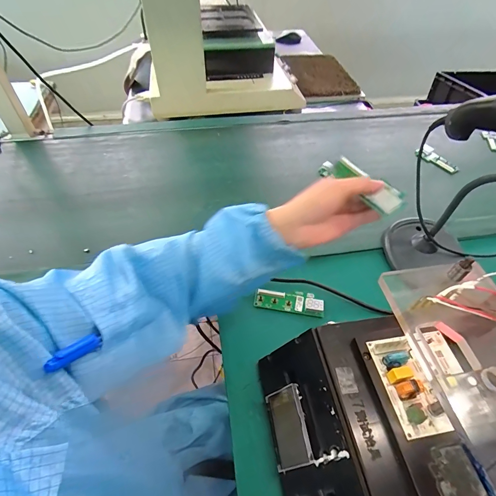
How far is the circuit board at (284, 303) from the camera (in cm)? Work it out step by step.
Endpoints: (254, 295), (324, 306)
Physical size: about 10.4 cm
Size in the image = sqrt((324 - 254)^2 + (306 - 295)^2) = 71 px
Focal length: about 310 px
Depth = focal length * physical size / size in the image = 310 * 10.4 / 71 = 45.4 cm
